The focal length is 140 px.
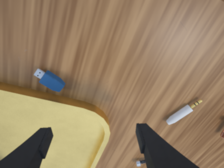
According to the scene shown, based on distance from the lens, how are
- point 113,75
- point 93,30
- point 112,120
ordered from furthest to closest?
point 112,120 > point 113,75 > point 93,30

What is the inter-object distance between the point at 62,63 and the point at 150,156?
10.3cm

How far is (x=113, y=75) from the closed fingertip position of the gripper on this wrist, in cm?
5.3

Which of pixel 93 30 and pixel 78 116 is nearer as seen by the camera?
pixel 93 30

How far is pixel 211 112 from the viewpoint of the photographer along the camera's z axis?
17.6 cm

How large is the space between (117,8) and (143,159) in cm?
20.4

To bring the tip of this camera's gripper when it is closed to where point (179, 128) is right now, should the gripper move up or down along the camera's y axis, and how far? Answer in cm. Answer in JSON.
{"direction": "down", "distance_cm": 1.9}

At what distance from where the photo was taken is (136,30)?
0.121 meters

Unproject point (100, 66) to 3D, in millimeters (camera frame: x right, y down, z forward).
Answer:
(-10, -16, 135)

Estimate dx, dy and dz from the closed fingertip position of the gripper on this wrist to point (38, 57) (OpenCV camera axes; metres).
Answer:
(-0.049, -0.062, 0.003)

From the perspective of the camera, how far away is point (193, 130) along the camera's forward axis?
191 mm

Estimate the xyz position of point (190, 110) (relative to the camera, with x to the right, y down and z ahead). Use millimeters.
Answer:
(87, 30, 160)

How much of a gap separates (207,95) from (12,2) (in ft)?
0.663

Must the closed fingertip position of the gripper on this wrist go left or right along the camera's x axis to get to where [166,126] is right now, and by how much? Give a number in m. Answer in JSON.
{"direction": "right", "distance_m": 0.083}

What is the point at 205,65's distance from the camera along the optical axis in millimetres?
143

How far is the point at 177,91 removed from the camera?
0.156 meters

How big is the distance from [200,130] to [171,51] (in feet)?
0.412

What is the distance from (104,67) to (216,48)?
0.347 ft

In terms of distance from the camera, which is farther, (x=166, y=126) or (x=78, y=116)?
(x=166, y=126)

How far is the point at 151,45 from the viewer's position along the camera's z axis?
0.129 m

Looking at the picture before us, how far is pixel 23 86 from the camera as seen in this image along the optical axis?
140mm

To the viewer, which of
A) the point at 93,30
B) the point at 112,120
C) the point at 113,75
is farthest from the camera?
the point at 112,120

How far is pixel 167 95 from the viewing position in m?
0.158

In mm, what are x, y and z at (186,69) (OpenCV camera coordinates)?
(74, -14, 144)

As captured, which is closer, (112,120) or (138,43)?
(138,43)

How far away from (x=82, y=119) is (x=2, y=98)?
0.081 metres

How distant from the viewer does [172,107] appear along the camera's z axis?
0.548ft
